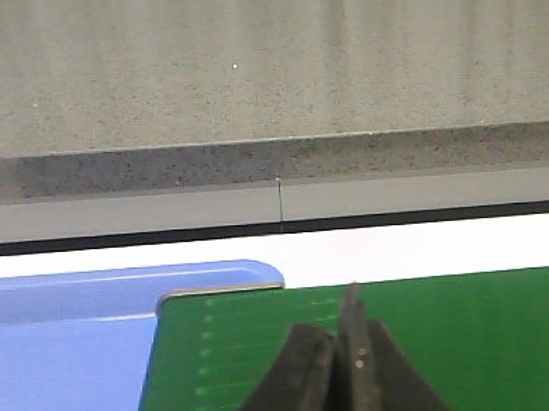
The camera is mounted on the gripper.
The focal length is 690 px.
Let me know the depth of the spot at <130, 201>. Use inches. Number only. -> 23.6
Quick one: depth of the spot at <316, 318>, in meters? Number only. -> 0.409
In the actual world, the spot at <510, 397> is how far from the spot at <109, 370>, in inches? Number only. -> 10.5
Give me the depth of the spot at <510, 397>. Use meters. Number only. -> 0.343
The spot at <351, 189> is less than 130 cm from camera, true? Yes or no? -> Yes.
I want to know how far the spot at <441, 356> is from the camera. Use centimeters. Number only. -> 37.2
